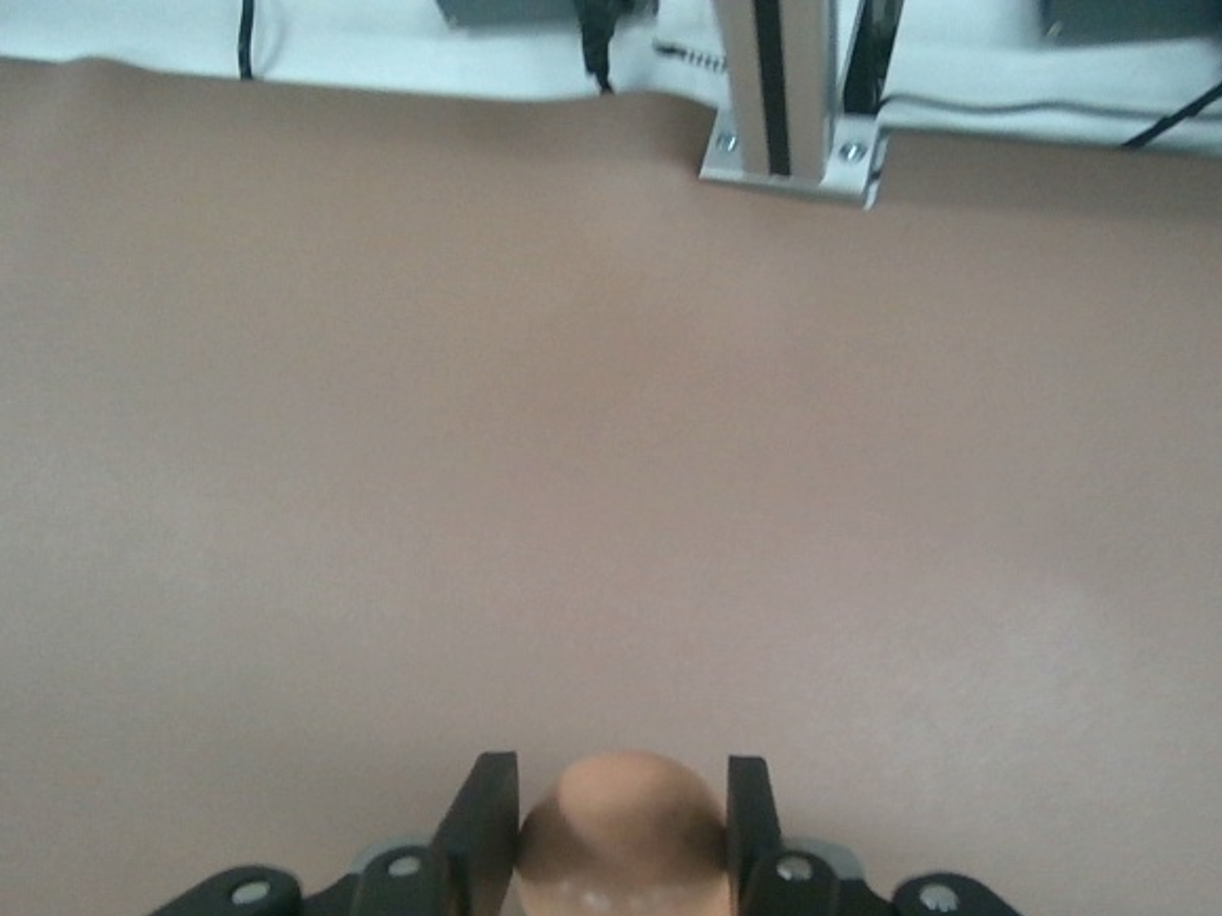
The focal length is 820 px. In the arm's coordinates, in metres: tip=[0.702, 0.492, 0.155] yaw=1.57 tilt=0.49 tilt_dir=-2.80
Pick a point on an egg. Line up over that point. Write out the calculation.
Egg: at (621, 860)
Going straight down, the gripper lands at: (626, 807)
Offset right in the image ≈ 0.002 m
Offset up in the image ≈ -0.009 m
Image right, in the arm's axes = (cos(yaw), sin(yaw)) = (cos(1.57), sin(1.57)) = (0.001, 1.000)
Image up, in the arm's axes = (-sin(yaw), cos(yaw)) = (-1.000, 0.001)
Move = offset right · image right + offset up · image up = 0.002 · (0.001, 1.000) + (-0.009) · (-1.000, 0.001) = (0.009, 0.002) m
Goal = tip + move = (0.702, 0.492) + (0.009, 0.002) = (0.711, 0.494) m
Length of the move = √(0.009² + 0.002²) = 0.009 m
Lined up before moving (within 0.02 m)? 0.009 < 0.02, so yes
